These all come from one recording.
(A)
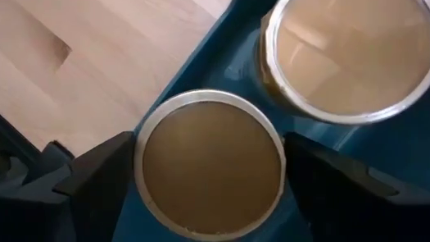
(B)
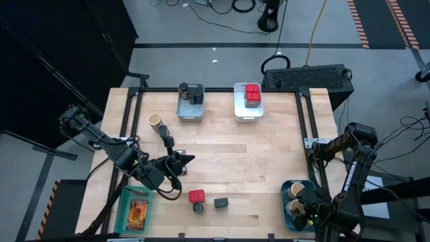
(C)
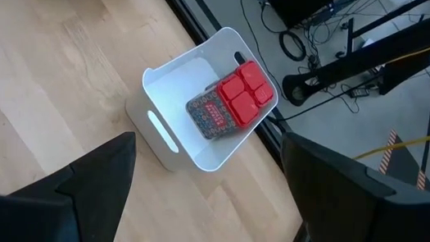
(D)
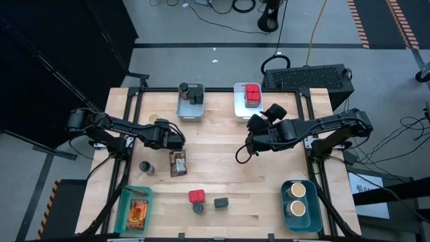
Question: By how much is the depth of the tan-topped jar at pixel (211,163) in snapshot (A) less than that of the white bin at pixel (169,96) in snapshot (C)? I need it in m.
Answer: 0.297 meters

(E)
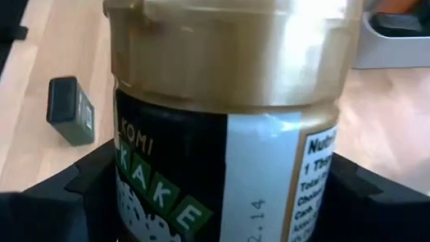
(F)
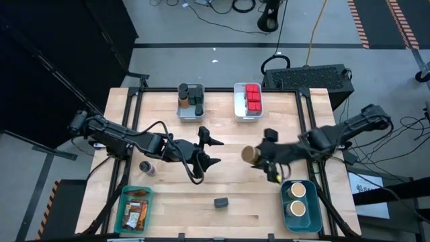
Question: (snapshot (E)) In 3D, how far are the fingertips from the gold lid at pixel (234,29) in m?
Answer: 0.066 meters

